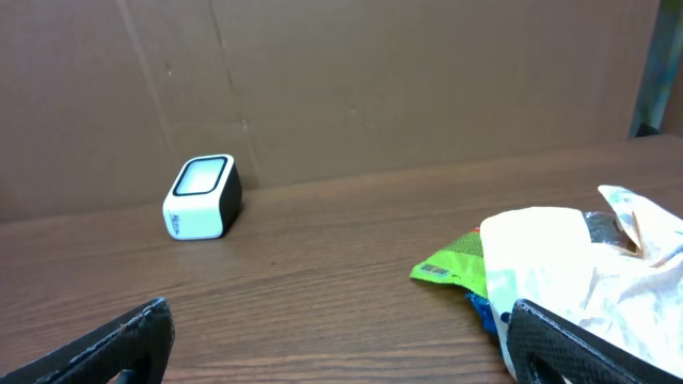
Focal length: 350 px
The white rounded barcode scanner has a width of 4.4 inches.
